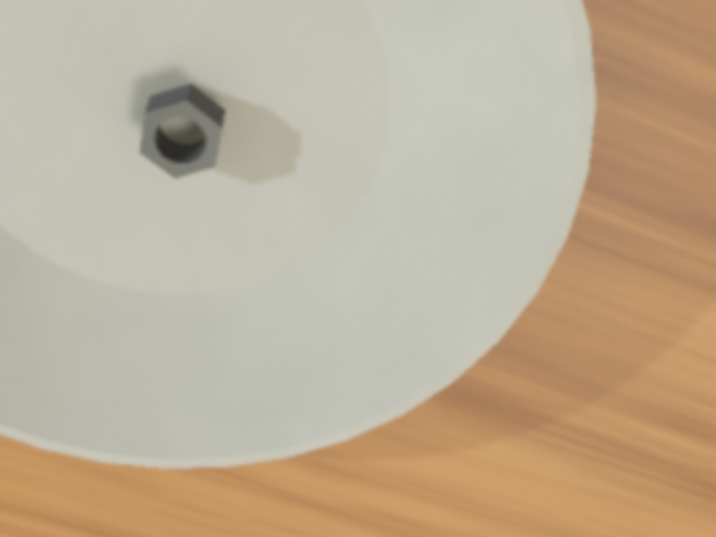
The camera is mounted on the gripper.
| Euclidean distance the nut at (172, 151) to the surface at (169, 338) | 5.1 cm |
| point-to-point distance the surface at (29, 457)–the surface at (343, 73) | 14.3 cm |
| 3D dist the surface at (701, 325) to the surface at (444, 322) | 7.0 cm |
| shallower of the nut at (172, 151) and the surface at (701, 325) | The nut at (172, 151) |
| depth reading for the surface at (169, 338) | 24.5 cm |
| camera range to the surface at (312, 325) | 24.2 cm |
